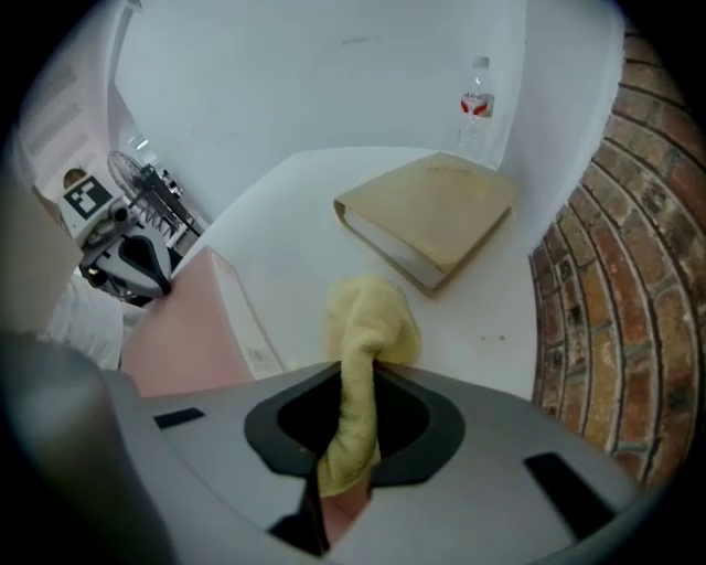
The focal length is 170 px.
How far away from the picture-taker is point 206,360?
0.324ft

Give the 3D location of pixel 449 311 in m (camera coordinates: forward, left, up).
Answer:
(0.143, -0.087, -0.029)

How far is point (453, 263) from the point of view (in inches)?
4.52

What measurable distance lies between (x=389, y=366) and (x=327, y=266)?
0.133m

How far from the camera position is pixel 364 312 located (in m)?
0.112

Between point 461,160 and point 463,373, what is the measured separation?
293 millimetres

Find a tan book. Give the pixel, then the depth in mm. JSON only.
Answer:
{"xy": [436, 209], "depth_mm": 149}

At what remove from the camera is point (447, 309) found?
0.144 meters

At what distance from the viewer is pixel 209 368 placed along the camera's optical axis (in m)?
0.095

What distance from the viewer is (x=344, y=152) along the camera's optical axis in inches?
15.31

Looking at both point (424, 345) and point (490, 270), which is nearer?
point (424, 345)

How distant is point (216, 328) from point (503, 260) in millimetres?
297

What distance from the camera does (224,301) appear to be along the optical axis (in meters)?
0.135

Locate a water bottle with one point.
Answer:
(475,106)

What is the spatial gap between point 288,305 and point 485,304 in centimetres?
20.4

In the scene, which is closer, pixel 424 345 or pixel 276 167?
pixel 424 345

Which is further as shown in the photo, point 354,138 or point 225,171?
point 225,171

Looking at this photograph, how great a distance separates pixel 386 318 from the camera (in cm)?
11.2

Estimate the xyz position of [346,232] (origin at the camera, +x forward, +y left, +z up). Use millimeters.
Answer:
(218, 12, 65)
